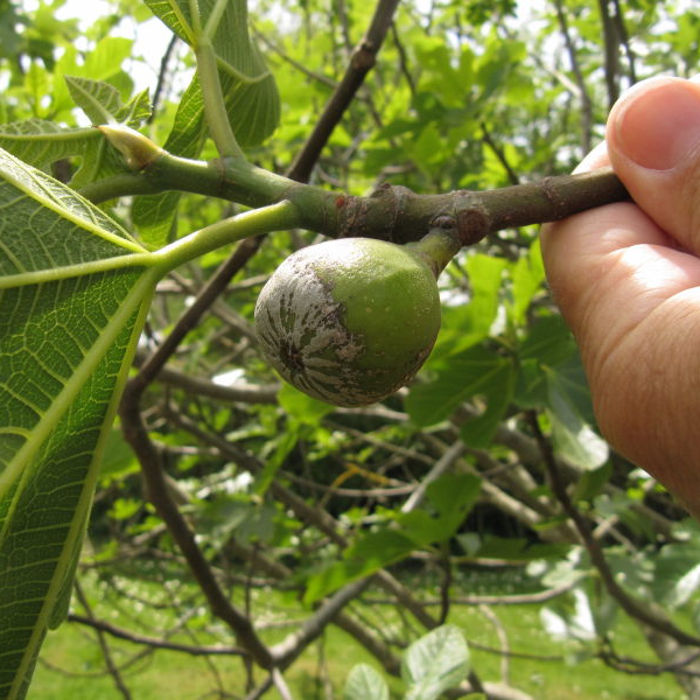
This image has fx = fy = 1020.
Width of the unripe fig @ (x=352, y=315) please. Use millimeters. I'd estimate 30 mm.
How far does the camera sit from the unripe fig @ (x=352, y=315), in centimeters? 18.2 cm from the camera.
